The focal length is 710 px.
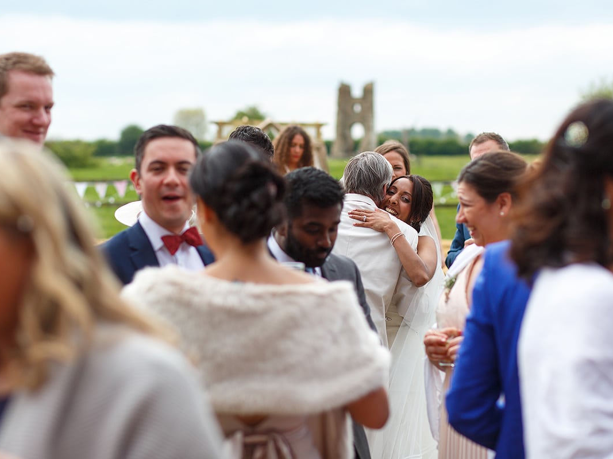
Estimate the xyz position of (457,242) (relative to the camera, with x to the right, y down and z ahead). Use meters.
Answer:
(1.31, 0.11, 6.16)

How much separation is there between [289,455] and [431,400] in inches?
65.3

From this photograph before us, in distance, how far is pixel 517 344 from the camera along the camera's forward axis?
2.21 metres

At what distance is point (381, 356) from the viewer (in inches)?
85.7

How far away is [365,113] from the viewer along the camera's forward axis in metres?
70.5

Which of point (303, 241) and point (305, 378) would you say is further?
point (303, 241)

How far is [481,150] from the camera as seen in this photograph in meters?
6.02

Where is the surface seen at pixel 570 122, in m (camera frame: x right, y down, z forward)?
(0.72, -0.29, 1.94)

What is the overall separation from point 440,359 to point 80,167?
181 ft

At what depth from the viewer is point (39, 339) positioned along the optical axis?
1.29 m

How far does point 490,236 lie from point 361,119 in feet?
225

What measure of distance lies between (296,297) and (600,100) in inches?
39.4

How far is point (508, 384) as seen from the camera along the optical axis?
224cm

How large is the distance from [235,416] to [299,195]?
1240 millimetres

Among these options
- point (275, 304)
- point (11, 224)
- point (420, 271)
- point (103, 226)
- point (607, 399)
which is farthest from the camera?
point (103, 226)

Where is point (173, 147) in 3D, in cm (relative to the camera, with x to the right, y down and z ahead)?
(-63, -39, 332)

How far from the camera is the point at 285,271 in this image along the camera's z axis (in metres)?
2.22

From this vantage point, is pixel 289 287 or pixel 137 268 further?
pixel 137 268

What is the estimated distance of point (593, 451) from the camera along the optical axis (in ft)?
5.50

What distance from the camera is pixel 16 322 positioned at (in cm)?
136

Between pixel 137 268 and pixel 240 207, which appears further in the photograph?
pixel 137 268

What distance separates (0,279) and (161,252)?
1928 mm

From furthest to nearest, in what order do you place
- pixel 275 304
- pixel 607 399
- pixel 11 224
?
pixel 275 304 → pixel 607 399 → pixel 11 224
